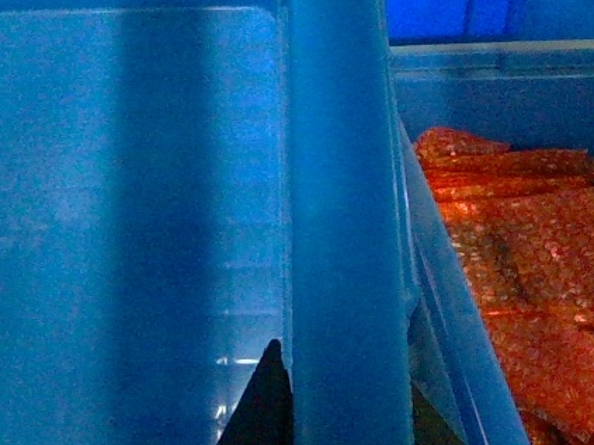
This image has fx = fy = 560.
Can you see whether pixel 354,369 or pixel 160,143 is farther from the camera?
Pixel 160,143.
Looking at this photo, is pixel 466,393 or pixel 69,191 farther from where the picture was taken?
Pixel 69,191.
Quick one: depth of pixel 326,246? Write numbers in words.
Eight centimetres.
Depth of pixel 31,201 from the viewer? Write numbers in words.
Twenty-five centimetres.
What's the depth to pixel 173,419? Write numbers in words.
Twenty-two centimetres.
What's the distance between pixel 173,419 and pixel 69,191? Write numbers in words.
Eleven centimetres.
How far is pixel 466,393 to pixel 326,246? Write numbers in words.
Fifteen centimetres.
